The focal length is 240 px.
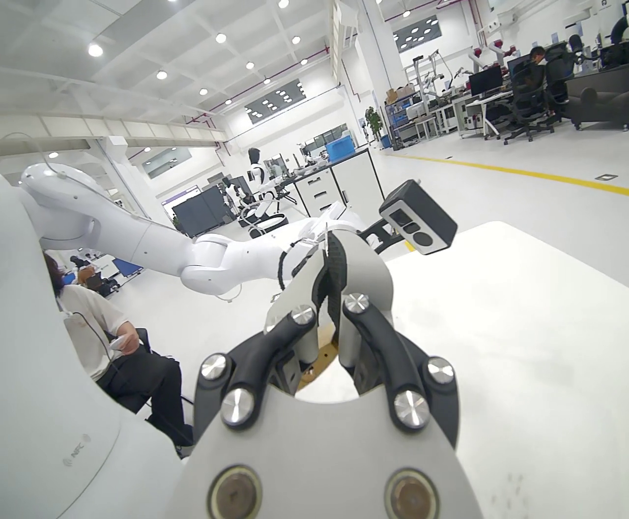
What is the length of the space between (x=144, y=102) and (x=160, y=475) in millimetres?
7278

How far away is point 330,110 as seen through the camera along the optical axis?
6.469 meters

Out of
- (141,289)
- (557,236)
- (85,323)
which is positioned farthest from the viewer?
(141,289)

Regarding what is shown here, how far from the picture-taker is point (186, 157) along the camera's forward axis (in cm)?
662.8

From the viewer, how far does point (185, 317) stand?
301.7 cm

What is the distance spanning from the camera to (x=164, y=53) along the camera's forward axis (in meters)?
4.153

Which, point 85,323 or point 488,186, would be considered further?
point 488,186

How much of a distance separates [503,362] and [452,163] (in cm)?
450.0

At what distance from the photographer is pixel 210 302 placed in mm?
3150

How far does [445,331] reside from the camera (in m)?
0.408

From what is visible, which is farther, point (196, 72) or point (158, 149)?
point (158, 149)

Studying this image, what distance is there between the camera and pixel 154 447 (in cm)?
32.5

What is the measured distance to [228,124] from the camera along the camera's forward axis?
22.284 ft

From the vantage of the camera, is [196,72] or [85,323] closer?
[85,323]

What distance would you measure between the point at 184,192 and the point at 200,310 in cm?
514.1

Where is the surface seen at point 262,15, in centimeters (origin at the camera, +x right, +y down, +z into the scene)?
(-116.4, -455.3, 431.3)

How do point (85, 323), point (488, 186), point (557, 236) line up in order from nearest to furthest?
1. point (85, 323)
2. point (557, 236)
3. point (488, 186)

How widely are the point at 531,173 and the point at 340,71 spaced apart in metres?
5.550

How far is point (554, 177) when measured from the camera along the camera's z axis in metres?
2.114

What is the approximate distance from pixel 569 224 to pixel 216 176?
7320 millimetres

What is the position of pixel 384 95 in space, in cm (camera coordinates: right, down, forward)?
(142.5, -342.2, 519.3)

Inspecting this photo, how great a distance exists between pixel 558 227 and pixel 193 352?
3153mm

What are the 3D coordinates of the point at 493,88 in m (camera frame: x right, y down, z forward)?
(3.203, -2.940, 4.151)
